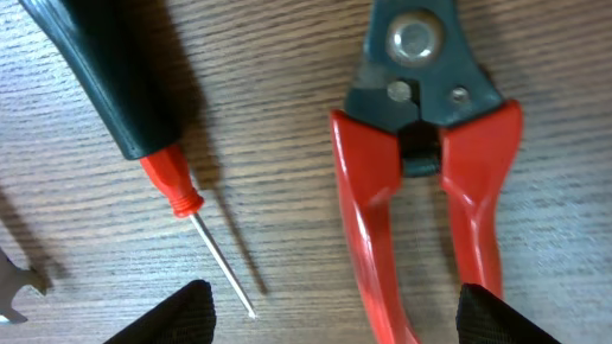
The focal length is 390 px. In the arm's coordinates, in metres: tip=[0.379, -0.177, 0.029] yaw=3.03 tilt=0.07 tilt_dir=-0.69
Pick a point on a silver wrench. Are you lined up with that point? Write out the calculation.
Silver wrench: at (2, 278)
Spot straight below the gripper: (340, 245)
Offset right in the image ~ -0.130 m
Offset up in the image ~ -0.028 m
Image right, in the arm's axes = (cos(yaw), sin(yaw)) = (cos(3.03), sin(3.03)) = (-0.994, 0.111)
Image up, in the arm's axes = (-sin(yaw), cos(yaw)) = (-0.111, -0.994)
Move = offset right * image right + offset up * image up = -0.130 * (-0.994, 0.111) + (-0.028) * (-0.111, -0.994) = (0.132, 0.013) m
Target = tip + move = (0.379, -0.177) + (0.132, 0.013) = (0.511, -0.164) m
Length of the move = sqrt(0.132**2 + 0.013**2) = 0.133 m
Lined up (within 0.02 m)? 0.133 >= 0.02, so no
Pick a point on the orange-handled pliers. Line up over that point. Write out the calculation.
Orange-handled pliers: at (427, 121)
Spot straight below the gripper: (340, 245)
Offset right in the image ~ 0.023 m
Offset up in the image ~ 0.039 m
Image right, in the arm's axes = (cos(yaw), sin(yaw)) = (cos(3.03), sin(3.03)) = (-0.994, 0.111)
Image up, in the arm's axes = (-sin(yaw), cos(yaw)) = (-0.111, -0.994)
Move = offset right * image right + offset up * image up = 0.023 * (-0.994, 0.111) + 0.039 * (-0.111, -0.994) = (-0.027, -0.036) m
Target = tip + move = (0.379, -0.177) + (-0.027, -0.036) = (0.352, -0.213) m
Length of the move = sqrt((-0.027)**2 + (-0.036)**2) = 0.045 m
Lined up already (within 0.02 m)? 0.045 >= 0.02, so no
